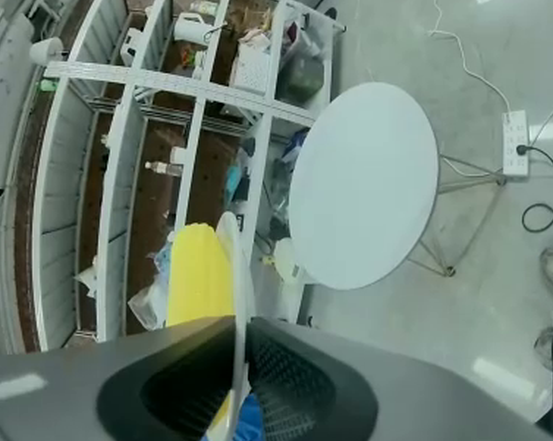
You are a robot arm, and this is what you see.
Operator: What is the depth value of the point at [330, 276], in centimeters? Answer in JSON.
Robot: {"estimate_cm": 50.5}
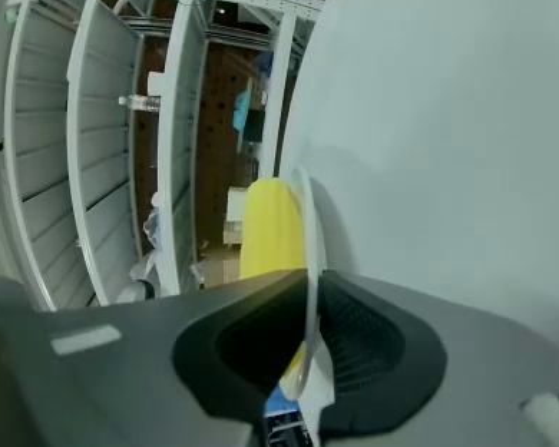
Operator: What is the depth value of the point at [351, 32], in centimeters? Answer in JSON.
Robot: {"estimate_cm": 10.4}
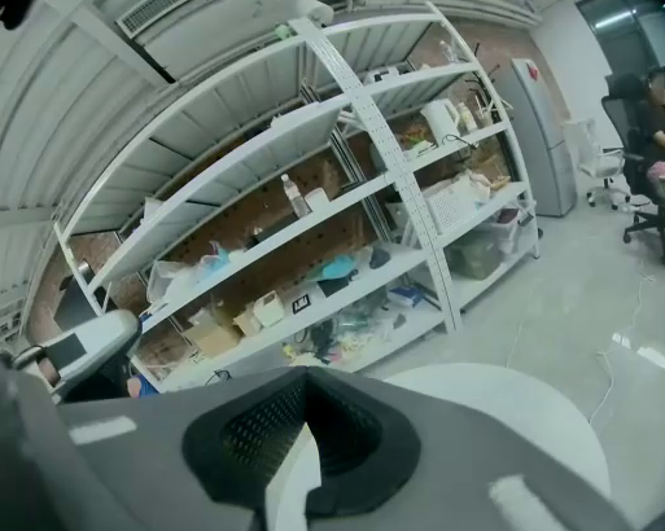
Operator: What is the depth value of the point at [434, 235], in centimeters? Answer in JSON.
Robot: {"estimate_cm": 94.7}
